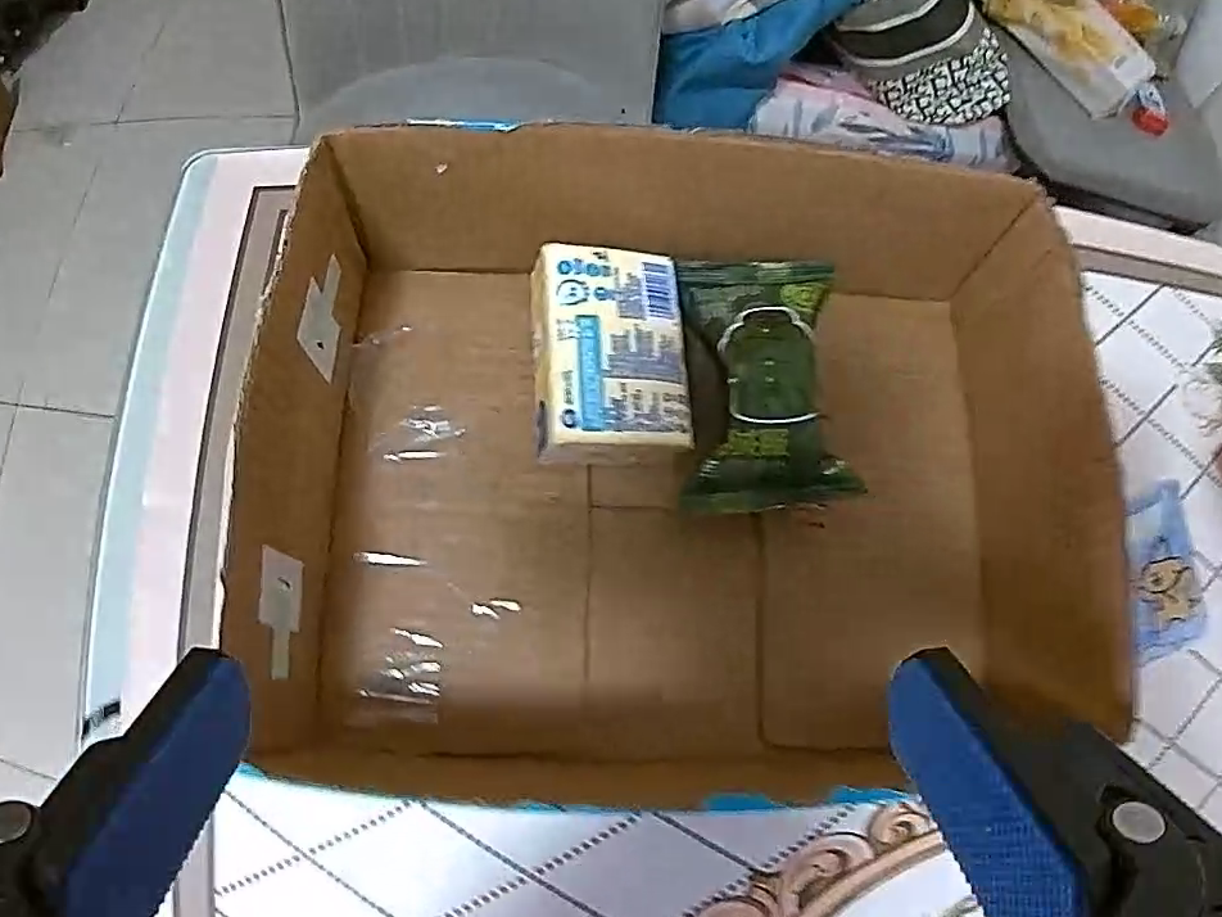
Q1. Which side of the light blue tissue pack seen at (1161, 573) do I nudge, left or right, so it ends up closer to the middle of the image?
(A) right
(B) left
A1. (A)

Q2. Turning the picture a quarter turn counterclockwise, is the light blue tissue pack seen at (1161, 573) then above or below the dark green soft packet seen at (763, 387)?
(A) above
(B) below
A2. (A)

